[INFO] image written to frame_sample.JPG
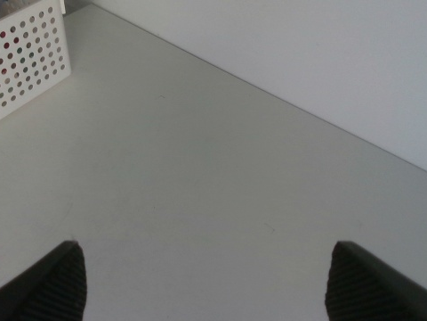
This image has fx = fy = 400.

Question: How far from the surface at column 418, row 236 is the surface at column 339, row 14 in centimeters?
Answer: 28.0 cm or so.

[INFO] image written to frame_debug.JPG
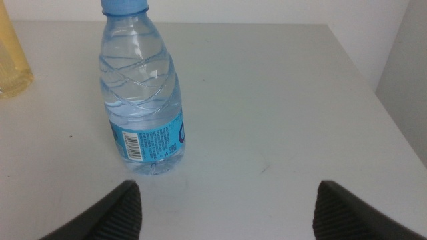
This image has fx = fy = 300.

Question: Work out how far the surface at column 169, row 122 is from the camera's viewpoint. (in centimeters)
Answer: The camera is 25.6 cm from the surface at column 169, row 122.

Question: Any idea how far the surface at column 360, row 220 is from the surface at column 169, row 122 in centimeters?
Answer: My estimate is 18.9 cm.

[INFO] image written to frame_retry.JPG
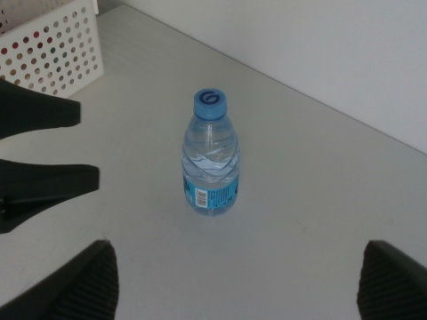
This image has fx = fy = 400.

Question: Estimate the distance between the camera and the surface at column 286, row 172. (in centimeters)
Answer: That's 53.1 cm.

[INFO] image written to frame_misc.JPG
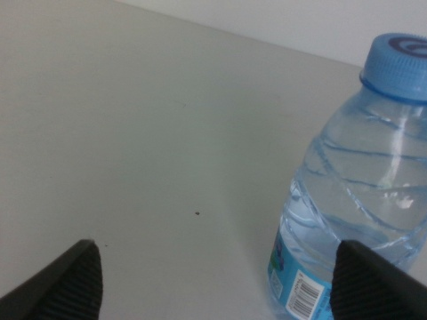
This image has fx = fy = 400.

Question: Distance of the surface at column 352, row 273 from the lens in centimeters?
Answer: Its depth is about 10.6 cm.

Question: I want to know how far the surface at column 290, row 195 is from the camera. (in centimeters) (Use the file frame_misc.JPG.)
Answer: Approximately 19.4 cm.

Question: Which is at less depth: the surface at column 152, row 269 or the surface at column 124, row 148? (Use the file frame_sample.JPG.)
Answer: The surface at column 152, row 269 is closer to the camera.

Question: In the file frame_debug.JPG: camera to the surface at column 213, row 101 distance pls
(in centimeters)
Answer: The depth is 38.8 cm.

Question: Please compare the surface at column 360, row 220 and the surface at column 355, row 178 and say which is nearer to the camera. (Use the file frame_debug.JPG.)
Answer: The surface at column 360, row 220 sits closer.

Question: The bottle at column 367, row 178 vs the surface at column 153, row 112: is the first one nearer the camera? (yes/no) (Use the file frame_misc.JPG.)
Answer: Yes.

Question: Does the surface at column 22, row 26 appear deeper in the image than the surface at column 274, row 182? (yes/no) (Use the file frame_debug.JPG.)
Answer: Yes.

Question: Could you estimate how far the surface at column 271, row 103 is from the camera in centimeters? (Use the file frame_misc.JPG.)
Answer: 44.5 cm, roughly.

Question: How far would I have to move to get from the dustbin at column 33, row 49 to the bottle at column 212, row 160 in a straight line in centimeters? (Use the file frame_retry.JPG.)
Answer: I'd say 28.8 cm.

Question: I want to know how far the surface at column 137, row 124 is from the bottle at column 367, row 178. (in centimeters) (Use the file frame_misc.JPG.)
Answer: I'd say 26.5 cm.

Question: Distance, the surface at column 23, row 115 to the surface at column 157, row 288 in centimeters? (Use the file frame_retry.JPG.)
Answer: Somewhere around 22.0 cm.

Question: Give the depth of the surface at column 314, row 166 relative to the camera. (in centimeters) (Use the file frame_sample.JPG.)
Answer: Around 55.4 cm.

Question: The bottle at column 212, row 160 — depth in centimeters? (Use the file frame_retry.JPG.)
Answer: Around 40.7 cm.

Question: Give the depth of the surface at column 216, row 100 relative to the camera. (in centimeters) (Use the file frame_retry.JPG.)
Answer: Close to 38.1 cm.

